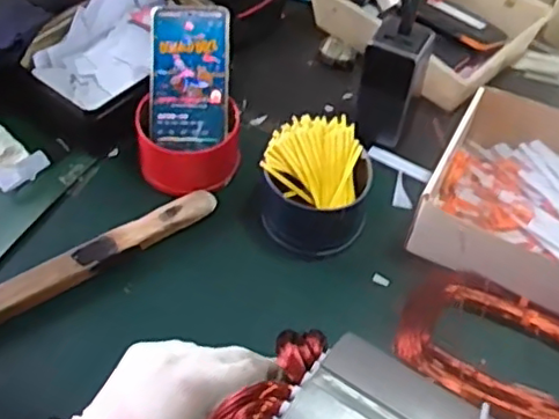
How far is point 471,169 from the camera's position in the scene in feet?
2.333

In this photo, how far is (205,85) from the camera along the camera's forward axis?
27.27 inches

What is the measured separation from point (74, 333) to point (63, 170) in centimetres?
18.6

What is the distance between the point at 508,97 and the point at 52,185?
482mm

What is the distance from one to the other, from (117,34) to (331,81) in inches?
10.33

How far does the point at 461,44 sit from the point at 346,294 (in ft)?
1.214

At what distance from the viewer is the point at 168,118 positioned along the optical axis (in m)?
0.695

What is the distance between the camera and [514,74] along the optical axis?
849mm

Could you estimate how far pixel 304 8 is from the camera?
88.9 cm

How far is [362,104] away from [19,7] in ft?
1.508

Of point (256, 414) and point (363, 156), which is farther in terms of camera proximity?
point (363, 156)

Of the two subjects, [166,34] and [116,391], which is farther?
[166,34]

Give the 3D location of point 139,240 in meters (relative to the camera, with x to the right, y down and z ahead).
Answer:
(-0.133, 0.029, 0.648)

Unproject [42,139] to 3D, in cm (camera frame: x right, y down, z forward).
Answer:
(-25.7, -7.6, 73.3)

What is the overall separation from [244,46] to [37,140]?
0.899 feet

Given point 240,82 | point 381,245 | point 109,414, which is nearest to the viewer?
point 109,414

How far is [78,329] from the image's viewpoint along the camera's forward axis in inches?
24.27

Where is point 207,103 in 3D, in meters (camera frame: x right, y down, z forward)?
(-0.073, -0.108, 0.699)

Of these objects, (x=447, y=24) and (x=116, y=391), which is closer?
(x=116, y=391)

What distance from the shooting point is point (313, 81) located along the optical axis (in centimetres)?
83.9

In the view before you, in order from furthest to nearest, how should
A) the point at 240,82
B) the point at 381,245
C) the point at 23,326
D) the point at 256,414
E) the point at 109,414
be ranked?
the point at 240,82, the point at 381,245, the point at 23,326, the point at 109,414, the point at 256,414

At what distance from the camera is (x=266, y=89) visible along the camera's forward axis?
81.2cm

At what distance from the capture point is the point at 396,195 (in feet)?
2.341
